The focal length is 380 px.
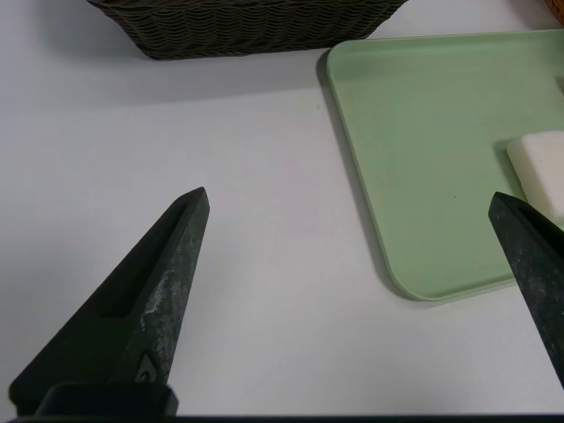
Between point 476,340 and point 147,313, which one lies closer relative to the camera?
point 147,313

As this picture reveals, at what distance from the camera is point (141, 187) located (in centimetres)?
31.6

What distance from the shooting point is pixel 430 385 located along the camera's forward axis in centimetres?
26.9

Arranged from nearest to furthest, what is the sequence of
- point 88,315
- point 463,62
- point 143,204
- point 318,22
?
point 88,315 < point 143,204 < point 318,22 < point 463,62

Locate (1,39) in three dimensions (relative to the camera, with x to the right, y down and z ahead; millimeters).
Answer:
(-249, -154, 363)

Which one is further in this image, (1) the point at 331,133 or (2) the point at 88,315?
(1) the point at 331,133

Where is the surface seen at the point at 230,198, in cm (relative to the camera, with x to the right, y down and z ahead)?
(-4.2, -1.0, 31.8)

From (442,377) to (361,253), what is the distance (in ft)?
0.365

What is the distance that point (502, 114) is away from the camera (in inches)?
14.70

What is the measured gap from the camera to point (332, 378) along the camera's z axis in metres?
0.268

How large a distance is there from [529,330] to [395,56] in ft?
0.964

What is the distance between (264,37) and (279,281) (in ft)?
0.731

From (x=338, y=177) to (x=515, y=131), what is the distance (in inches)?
7.86

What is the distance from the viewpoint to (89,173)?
318 mm

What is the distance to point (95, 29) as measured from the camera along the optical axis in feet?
1.236

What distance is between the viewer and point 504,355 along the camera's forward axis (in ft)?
0.918

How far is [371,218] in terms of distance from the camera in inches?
12.56

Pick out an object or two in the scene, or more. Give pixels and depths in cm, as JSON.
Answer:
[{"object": "dark brown basket", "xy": [237, 23], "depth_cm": 32.2}, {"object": "white soap bar", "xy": [554, 173], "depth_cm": 31.7}, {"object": "green tray", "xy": [430, 147], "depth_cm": 35.0}]
